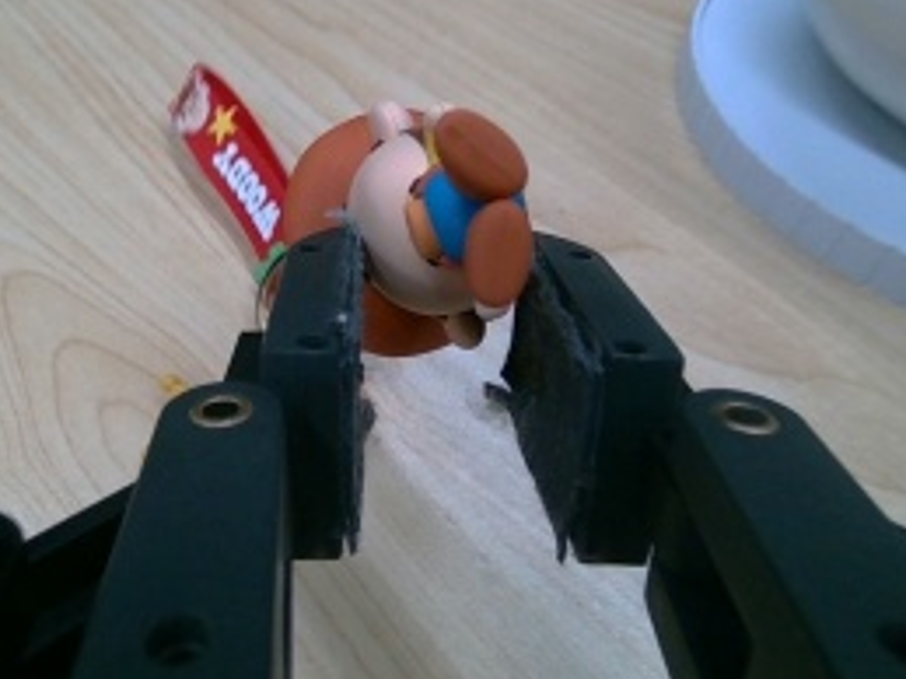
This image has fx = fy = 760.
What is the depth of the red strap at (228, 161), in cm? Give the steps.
Physical size: about 2.0 cm
Endpoints: (204, 177), (266, 138)
Size in the image = sqrt((266 - 204)^2 + (177 - 138)^2) = 73 px
Depth = focal length * physical size / size in the image = 760 * 2.0 / 73 = 20.8 cm
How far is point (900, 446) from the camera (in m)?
0.159
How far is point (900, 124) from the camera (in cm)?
20.2
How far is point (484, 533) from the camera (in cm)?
15.1
